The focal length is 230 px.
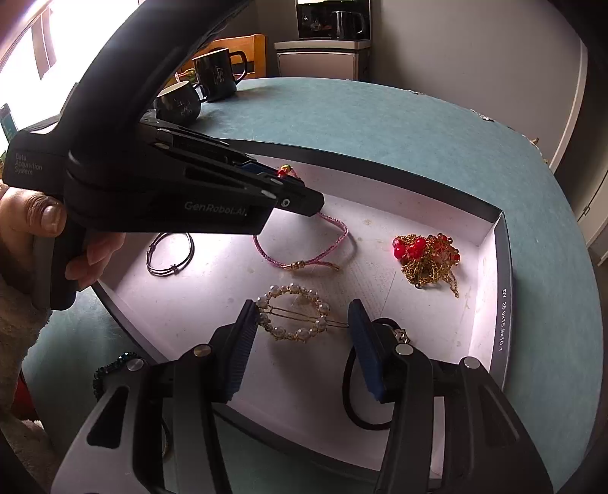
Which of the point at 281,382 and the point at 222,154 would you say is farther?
the point at 222,154

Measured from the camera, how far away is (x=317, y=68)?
82.2 cm

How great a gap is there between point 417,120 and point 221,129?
29.9cm

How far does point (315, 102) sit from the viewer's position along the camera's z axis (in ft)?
1.11

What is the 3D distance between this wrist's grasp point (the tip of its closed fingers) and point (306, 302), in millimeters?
8

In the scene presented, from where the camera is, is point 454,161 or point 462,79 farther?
point 462,79

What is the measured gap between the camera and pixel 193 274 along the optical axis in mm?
155

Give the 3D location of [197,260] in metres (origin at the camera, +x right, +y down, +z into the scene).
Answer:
(-0.077, 0.008, 0.162)

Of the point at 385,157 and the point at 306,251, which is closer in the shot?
the point at 306,251

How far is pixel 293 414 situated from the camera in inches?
3.93

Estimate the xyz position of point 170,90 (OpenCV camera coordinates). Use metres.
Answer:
(-0.220, -0.268, 0.280)

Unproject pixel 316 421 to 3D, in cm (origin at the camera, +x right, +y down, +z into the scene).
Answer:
(0.8, 8.8, 9.6)

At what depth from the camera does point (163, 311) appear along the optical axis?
0.458 ft

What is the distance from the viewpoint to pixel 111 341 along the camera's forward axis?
0.416 feet

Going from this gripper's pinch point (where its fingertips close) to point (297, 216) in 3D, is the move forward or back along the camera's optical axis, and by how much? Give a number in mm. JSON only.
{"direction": "forward", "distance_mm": 49}

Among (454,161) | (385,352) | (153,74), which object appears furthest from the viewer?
(454,161)

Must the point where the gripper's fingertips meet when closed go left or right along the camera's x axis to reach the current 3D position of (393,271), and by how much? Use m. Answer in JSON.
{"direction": "right", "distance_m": 0.059}

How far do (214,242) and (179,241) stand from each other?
34 millimetres

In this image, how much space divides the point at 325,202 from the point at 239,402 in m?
0.15

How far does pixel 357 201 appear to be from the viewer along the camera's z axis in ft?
0.59

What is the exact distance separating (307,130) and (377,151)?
0.10 meters

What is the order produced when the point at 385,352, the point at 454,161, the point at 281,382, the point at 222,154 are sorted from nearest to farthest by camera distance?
the point at 385,352 < the point at 281,382 < the point at 222,154 < the point at 454,161

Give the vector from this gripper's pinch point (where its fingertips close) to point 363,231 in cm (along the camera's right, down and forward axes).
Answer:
(4.4, -4.9, 3.5)

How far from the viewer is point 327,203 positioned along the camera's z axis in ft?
0.60

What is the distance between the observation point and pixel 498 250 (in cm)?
11.0

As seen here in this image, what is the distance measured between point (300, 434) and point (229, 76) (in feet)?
1.85

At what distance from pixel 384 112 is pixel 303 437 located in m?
0.40
